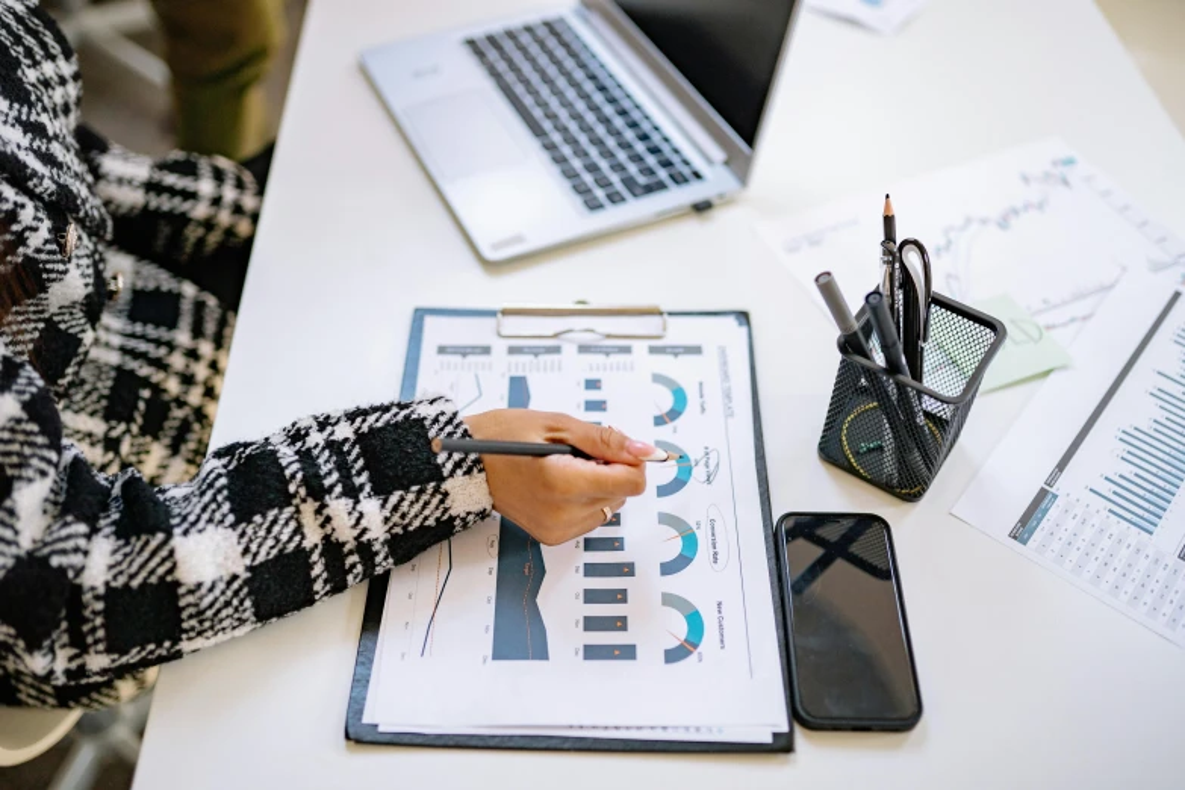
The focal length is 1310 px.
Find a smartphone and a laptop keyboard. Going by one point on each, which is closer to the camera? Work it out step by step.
Smartphone: pixel (846, 624), depth ≈ 72.0 cm
Laptop keyboard: pixel (580, 114), depth ≈ 97.3 cm
Comparison: 72.0 < 97.3
Closer to the camera: smartphone
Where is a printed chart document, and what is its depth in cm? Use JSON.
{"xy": [606, 586], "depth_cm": 73.7}
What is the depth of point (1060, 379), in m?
0.837
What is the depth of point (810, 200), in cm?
94.4
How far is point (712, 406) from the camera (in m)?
0.815
